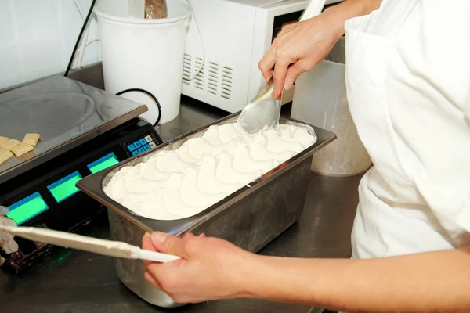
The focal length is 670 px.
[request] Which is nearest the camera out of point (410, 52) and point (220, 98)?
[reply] Point (410, 52) is closest.
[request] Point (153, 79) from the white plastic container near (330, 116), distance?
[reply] That's roughly 0.313 metres.
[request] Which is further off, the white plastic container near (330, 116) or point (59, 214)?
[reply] The white plastic container near (330, 116) is further away.
